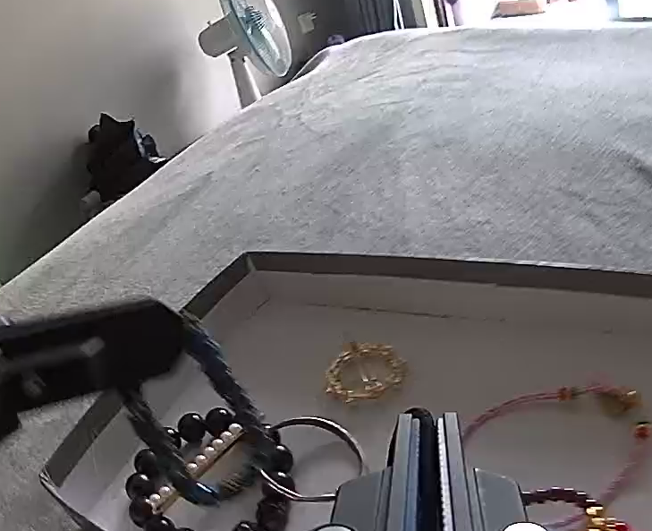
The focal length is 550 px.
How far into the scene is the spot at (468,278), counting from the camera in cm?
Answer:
Maybe 27.2 centimeters.
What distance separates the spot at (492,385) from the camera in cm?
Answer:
That's 23.9 centimeters.
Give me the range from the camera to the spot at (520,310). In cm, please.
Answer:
It's roughly 26.2 centimeters from the lens.
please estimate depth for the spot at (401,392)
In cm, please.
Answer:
It's 25.3 centimeters away.
